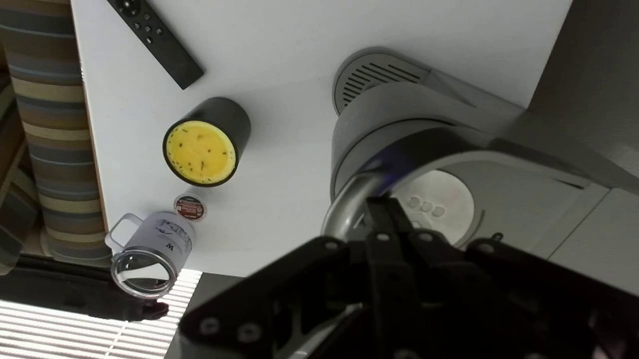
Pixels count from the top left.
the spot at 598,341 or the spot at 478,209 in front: the spot at 598,341
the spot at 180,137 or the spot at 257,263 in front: the spot at 180,137
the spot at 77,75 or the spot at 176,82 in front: the spot at 176,82
